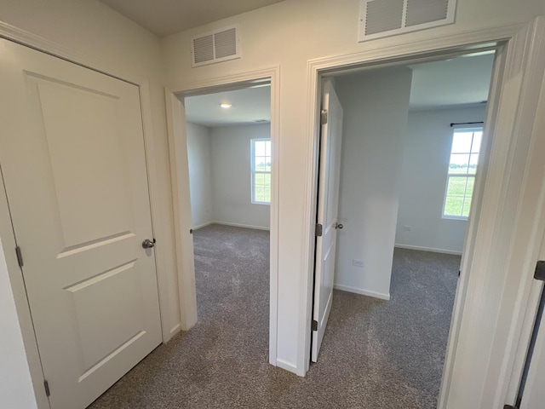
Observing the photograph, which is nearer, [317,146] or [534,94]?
[534,94]

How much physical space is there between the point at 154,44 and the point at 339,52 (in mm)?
1266

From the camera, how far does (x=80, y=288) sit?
4.17 ft

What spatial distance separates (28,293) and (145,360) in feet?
3.23

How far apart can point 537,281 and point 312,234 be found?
1.01 metres

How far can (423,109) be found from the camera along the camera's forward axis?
11.8ft

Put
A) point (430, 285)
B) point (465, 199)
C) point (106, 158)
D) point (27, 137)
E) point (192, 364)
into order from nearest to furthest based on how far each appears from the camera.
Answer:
point (27, 137), point (106, 158), point (192, 364), point (430, 285), point (465, 199)

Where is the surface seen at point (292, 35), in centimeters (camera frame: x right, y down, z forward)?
(11, -94, 125)

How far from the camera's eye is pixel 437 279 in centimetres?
293

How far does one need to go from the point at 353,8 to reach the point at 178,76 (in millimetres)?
1156

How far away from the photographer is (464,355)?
1127 millimetres

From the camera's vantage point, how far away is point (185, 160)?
1.78 meters

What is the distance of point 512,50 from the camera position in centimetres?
91

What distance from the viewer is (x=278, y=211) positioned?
143 centimetres

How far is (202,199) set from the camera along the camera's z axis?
5.34 m

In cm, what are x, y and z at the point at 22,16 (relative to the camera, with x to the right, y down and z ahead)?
(-110, -83, 99)

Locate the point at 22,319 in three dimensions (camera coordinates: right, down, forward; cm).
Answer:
(-118, 54, 106)

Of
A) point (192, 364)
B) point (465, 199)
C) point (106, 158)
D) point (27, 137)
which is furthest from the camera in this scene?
point (465, 199)

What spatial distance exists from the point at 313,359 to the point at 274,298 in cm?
58

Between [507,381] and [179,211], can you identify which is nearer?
[507,381]

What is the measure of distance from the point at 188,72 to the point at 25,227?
1.26 metres

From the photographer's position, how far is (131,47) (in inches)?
55.9

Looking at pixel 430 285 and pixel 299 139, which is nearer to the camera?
pixel 299 139
